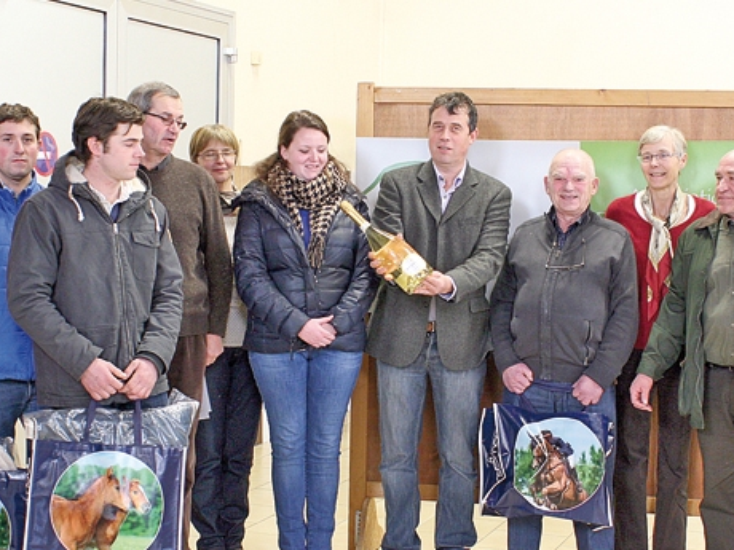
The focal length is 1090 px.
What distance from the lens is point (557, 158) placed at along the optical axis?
338 centimetres

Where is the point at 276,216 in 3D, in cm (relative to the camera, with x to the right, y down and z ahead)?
(-28, -18, 339)

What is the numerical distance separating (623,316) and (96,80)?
8.48 ft

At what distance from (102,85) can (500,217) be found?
82.6 inches

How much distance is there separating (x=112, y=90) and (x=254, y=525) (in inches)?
77.8

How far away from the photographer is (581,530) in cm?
342

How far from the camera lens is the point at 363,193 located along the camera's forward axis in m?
3.80

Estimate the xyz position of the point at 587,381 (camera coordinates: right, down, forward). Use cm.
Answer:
(67, 33, 328)

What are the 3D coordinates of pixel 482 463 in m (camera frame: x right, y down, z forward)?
(0.37, 0.60, 3.47)

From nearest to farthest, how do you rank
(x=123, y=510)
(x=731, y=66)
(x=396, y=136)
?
(x=123, y=510), (x=396, y=136), (x=731, y=66)

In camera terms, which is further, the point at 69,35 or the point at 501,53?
the point at 501,53

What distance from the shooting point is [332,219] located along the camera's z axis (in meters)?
3.41

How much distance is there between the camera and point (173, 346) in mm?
3009

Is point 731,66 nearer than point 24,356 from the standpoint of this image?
No

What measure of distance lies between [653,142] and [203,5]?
2777 mm

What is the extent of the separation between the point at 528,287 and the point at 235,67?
9.42ft

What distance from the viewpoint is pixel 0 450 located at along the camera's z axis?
2.91 meters

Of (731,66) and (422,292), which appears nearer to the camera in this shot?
(422,292)

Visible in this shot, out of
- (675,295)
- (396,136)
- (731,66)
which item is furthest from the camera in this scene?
(731,66)

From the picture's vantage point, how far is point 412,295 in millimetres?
3505

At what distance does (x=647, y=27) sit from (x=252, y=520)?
414cm

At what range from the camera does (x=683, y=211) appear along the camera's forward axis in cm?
347

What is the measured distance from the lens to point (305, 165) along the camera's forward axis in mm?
3403
